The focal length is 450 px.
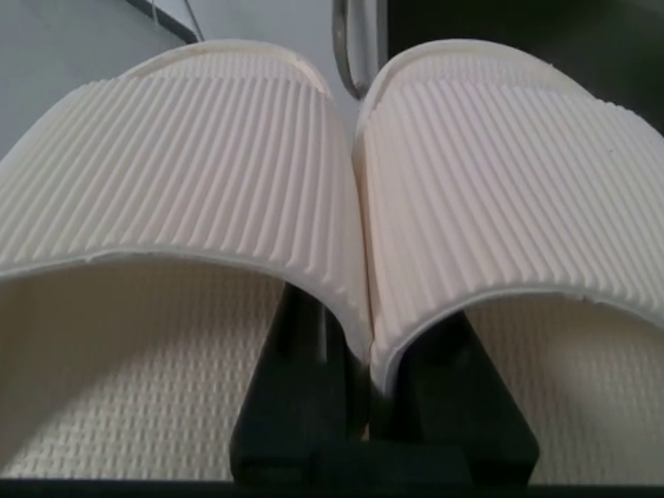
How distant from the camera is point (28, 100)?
1.509 metres

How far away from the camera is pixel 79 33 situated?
1622mm

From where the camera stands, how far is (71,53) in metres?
1.595

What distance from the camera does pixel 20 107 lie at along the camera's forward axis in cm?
149.8
